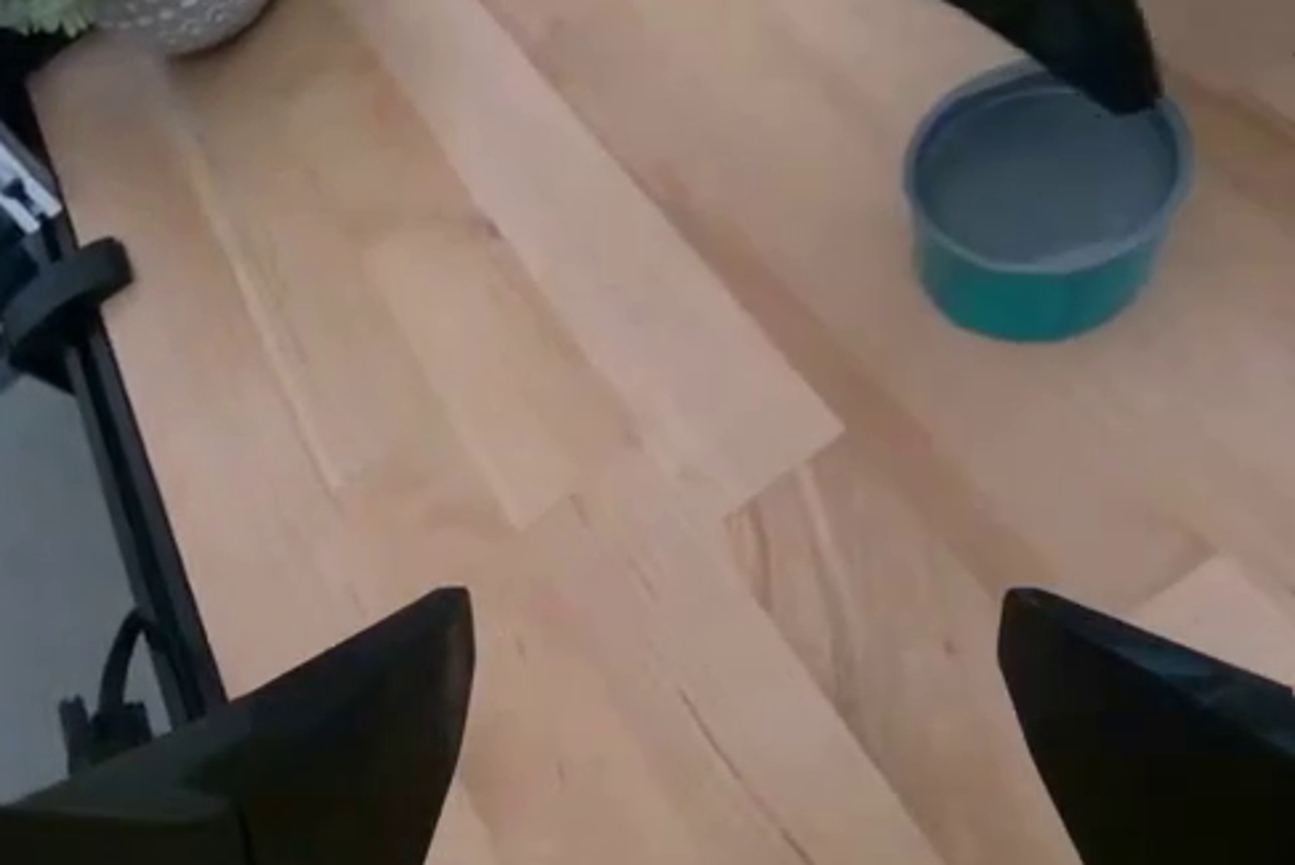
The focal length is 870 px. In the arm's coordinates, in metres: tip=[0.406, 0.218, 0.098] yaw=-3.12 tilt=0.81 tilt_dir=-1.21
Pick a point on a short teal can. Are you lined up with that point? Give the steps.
Short teal can: pixel (1043, 176)
Spot straight below the gripper: (865, 716)
Gap right in the image ≈ 0.058 m
Gap up in the image ≈ 0.124 m
Image right, in the arm's axes = (cos(yaw), sin(yaw)) = (cos(-3.12), sin(-3.12)) = (-1.000, -0.022)
Image up, in the arm's axes = (-sin(yaw), cos(yaw)) = (0.022, -1.000)
Move = gap right × image right + gap up × image up = 0.058 × (-1.000, -0.022) + 0.124 × (0.022, -1.000) = (-0.055, -0.125) m
Goal = tip + move = (0.406, 0.218) + (-0.055, -0.125) = (0.351, 0.093) m
Distance to move = √((-0.055)² + (-0.125)²) = 0.137 m
Lined up (within 0.02 m)? 0.137 ≥ 0.02, so no
